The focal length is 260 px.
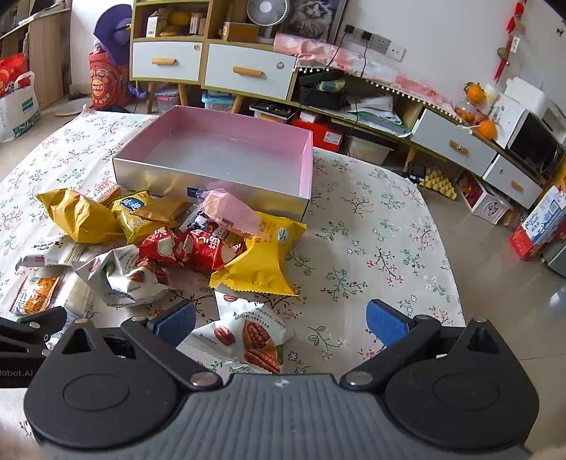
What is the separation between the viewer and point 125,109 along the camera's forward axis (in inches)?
41.27

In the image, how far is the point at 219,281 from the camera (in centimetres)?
21.7

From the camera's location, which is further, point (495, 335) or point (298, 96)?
point (298, 96)

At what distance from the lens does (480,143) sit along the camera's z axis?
2.941 ft

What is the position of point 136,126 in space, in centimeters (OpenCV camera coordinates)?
(-27.5, -21.8, 41.4)

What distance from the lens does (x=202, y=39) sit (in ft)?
2.64

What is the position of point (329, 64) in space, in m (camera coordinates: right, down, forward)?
(0.189, -0.680, 0.840)

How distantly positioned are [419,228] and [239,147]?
32.3 centimetres

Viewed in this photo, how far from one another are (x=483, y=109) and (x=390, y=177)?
111.4cm

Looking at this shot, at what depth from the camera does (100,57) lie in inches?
33.29

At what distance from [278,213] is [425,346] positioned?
25.0 cm

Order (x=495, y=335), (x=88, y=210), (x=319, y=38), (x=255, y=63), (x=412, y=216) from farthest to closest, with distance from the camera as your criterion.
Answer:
(x=319, y=38) → (x=255, y=63) → (x=412, y=216) → (x=88, y=210) → (x=495, y=335)

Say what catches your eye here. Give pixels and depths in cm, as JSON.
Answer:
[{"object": "empty pink-lined box", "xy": [219, 148], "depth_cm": 40.2}, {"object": "yellow packet", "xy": [262, 262], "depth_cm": 22.0}, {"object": "pecan packet", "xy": [251, 336], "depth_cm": 16.5}]

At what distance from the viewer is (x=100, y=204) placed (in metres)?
0.24

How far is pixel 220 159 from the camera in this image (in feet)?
1.25

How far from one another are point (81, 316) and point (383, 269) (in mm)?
334

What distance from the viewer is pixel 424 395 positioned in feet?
0.15

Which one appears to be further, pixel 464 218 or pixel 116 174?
pixel 464 218
